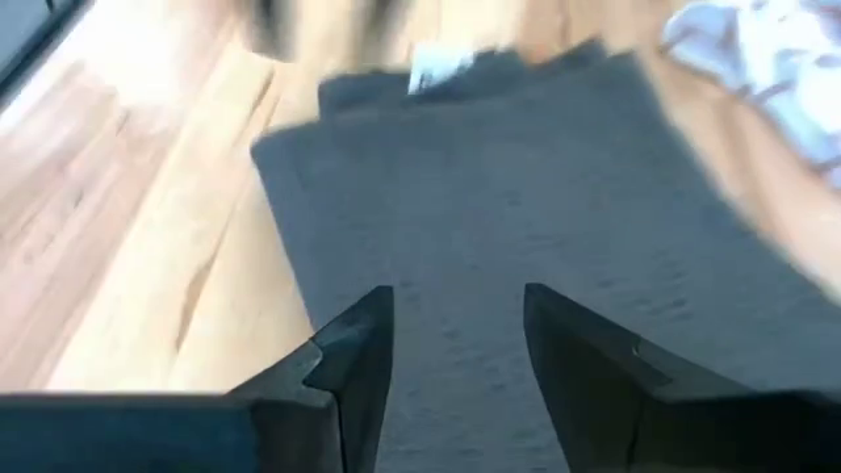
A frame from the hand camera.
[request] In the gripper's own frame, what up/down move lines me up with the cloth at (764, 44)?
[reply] up by 0.079 m
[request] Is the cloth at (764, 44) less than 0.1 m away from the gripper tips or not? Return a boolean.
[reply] false
